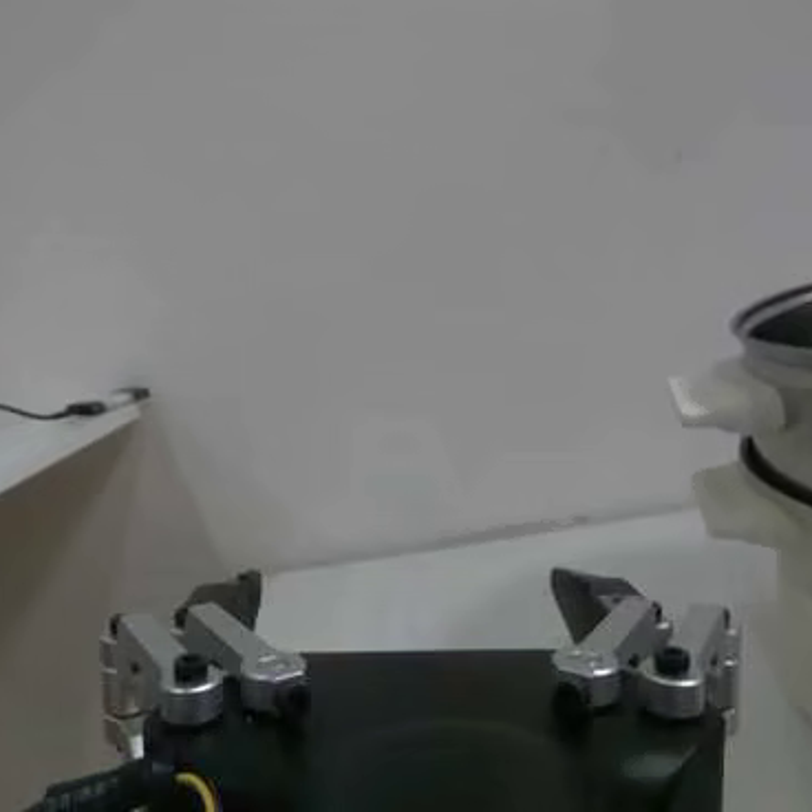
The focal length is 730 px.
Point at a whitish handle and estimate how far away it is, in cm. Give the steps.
Pixel: (724, 402)
Opposite edges: (674, 397), (780, 397)
Size in pixels = 780 - 674 = 106 px
Actual size ≈ 5.0 cm
Depth = focal length * actual size / size in pixels = 730 * 5.0 / 106 = 34.4 cm
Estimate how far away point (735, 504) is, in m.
0.373
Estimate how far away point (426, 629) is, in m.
0.601
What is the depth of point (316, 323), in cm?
73.3
